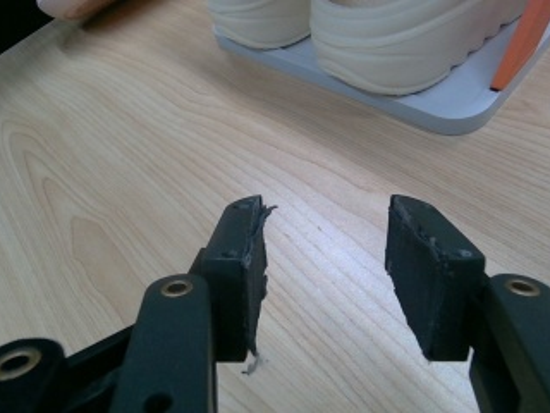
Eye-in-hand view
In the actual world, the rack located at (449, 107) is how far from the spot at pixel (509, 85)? approx. 3.5 cm
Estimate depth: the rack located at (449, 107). approx. 20.0 cm
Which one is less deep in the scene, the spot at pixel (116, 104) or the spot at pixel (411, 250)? the spot at pixel (411, 250)
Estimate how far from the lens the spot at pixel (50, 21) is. approx. 47.0 cm
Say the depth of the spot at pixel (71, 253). approx. 23.9 cm
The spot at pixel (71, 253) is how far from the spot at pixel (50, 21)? approx. 37.5 cm
